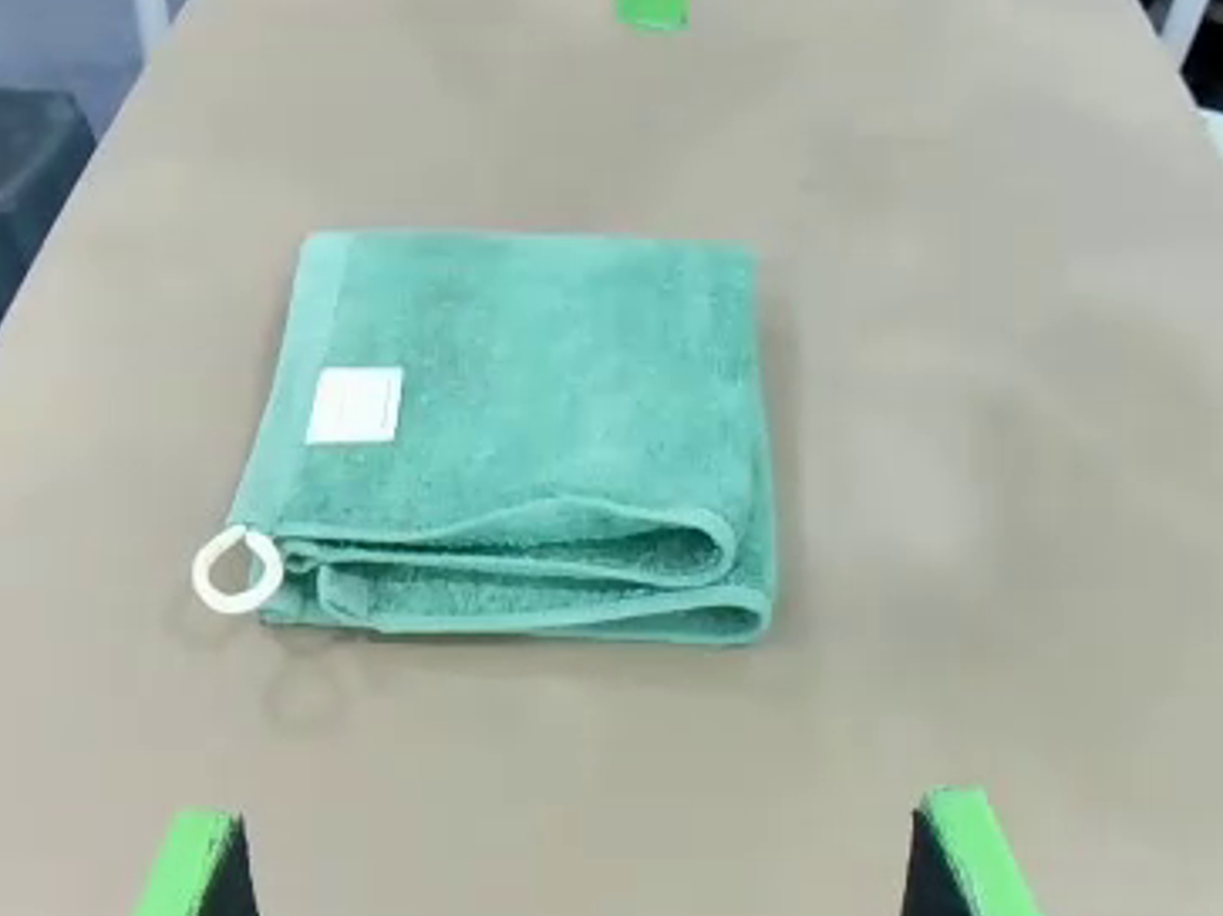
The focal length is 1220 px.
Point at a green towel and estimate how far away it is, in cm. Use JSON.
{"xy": [513, 436], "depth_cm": 43.4}
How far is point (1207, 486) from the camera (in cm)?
46.2
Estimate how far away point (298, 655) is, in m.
0.389
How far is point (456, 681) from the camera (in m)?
0.387
